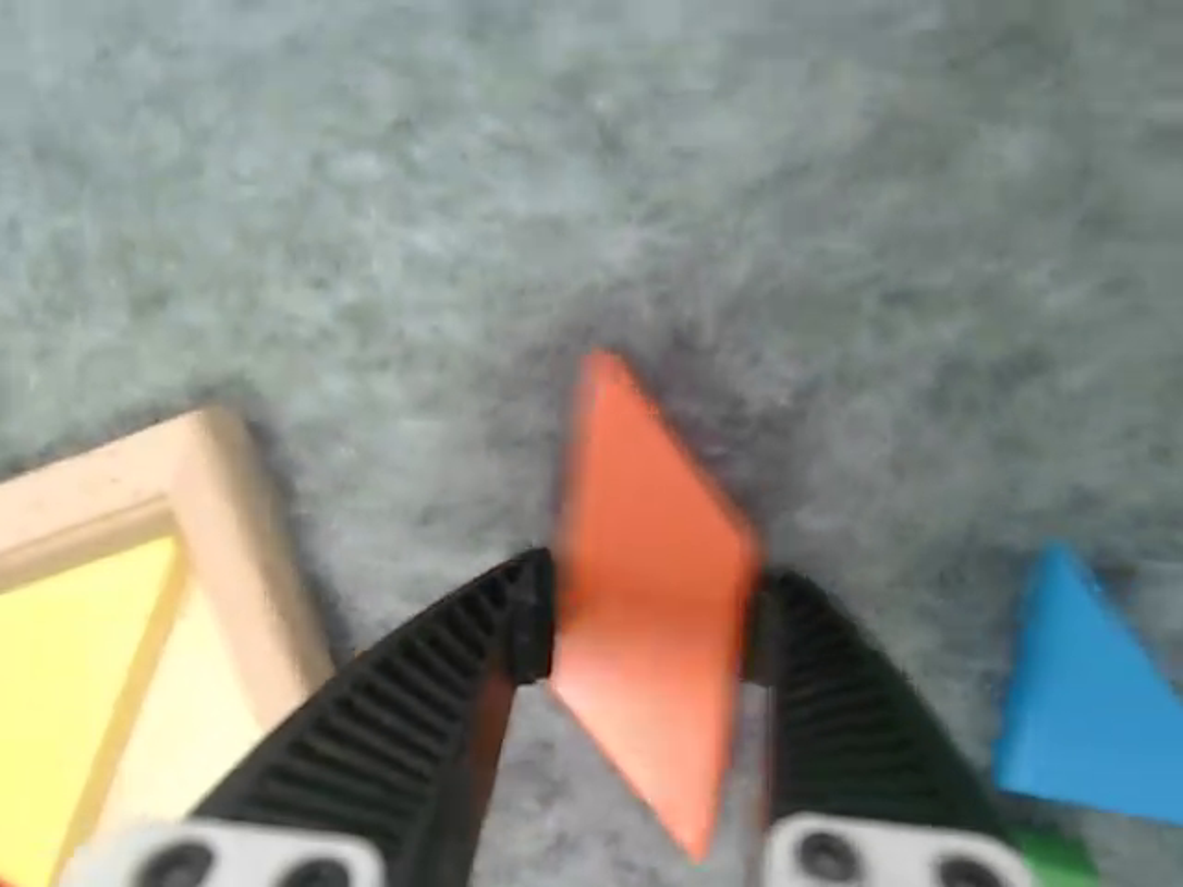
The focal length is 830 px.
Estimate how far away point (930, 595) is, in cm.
11.7
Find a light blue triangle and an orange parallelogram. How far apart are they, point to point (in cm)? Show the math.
Light blue triangle: pixel (1082, 714), depth ~ 10.9 cm
Orange parallelogram: pixel (644, 649), depth ~ 11.8 cm
Offset across the image ~ 5.7 cm
Depth offset = 11.8 - 10.9 = 0.9 cm
Straight-line distance = sqrt(offset across the image**2 + depth offset**2) = sqrt(5.7**2 + 0.9**2) = 5.8 cm
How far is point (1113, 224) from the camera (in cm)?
10.7
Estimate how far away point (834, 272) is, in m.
0.113
